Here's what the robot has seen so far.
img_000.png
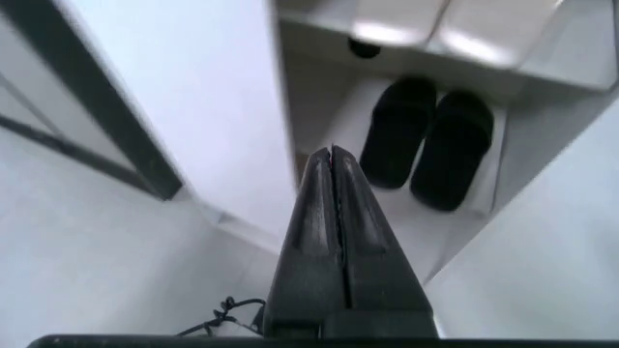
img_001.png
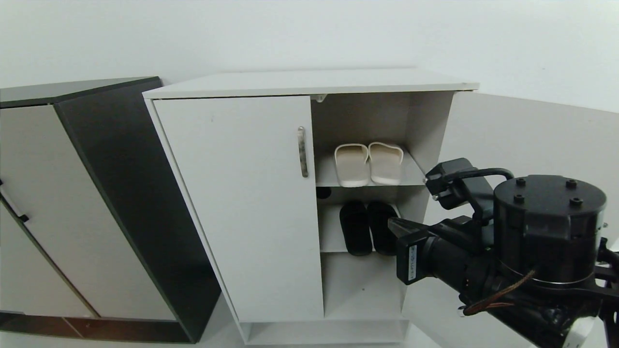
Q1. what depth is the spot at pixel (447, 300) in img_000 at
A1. 25.6 inches

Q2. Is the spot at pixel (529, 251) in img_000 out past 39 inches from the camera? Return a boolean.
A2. false

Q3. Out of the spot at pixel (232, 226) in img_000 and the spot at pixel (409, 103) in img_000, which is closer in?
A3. the spot at pixel (409, 103) in img_000

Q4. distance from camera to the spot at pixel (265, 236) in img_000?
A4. 30.8 inches

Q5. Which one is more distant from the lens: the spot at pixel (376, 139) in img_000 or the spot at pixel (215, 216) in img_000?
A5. the spot at pixel (215, 216) in img_000

